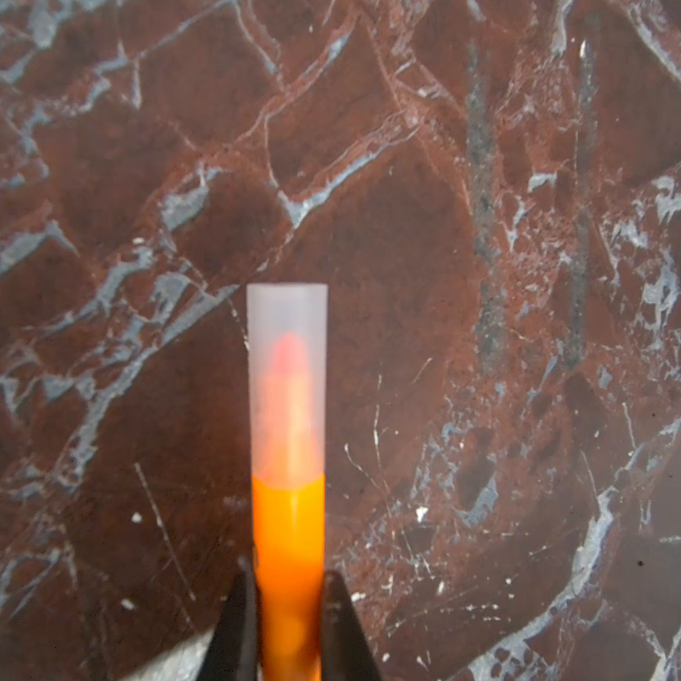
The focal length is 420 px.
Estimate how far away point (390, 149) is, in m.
0.12
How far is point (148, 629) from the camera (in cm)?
9.8
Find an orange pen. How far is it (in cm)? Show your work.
Location: (286, 498)
Edges: (252, 508), (323, 508)
Span in the image = 323 − 252 = 71 px
Real span ≈ 1.4 cm
Distance from the camera = focal length × real span / span in the image = 420 × 1.4 / 71 = 8.3 cm
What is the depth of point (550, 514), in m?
0.15
